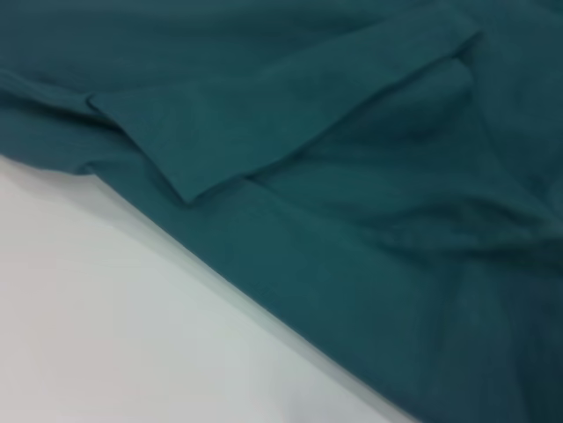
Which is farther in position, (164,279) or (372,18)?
(372,18)

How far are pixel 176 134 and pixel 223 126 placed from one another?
0.03m

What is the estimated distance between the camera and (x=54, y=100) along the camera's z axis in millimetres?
290

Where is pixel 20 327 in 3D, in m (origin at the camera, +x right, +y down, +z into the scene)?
(-0.121, 0.053, 0.257)

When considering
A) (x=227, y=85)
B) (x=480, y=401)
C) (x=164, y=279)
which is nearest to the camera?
(x=480, y=401)

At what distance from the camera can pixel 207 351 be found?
9.45 inches

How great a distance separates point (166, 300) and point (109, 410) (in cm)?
5.2

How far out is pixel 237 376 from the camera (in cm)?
23.3

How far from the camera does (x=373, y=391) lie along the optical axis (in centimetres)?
22.3

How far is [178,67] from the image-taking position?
1.057 ft

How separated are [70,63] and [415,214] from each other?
22.9 centimetres

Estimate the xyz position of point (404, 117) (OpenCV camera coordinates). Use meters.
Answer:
(0.068, -0.052, 0.284)

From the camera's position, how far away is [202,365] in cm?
23.7

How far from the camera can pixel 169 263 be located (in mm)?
264

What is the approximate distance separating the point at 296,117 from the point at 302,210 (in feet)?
0.19

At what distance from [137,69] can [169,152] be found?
0.256 feet

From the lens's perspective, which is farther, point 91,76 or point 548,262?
point 91,76

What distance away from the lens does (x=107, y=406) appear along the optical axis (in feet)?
0.77

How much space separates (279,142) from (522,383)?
0.520 feet

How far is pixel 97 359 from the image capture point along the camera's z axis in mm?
245

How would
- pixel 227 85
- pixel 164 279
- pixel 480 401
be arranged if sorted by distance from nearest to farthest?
pixel 480 401, pixel 164 279, pixel 227 85

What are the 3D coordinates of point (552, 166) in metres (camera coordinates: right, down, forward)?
(0.134, -0.024, 0.261)
